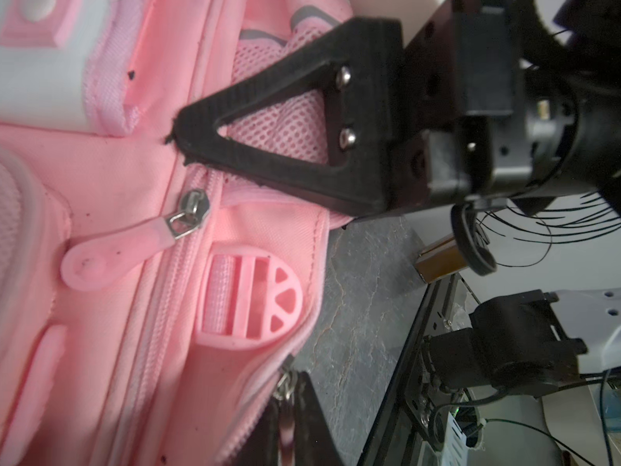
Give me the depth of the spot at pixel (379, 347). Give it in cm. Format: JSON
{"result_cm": 32.7}
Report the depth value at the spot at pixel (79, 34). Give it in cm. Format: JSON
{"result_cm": 8.5}
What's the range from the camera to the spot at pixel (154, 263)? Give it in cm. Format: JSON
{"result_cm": 8.9}
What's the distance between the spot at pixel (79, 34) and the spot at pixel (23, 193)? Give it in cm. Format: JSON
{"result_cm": 5.6}
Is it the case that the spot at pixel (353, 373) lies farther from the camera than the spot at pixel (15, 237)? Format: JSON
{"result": true}
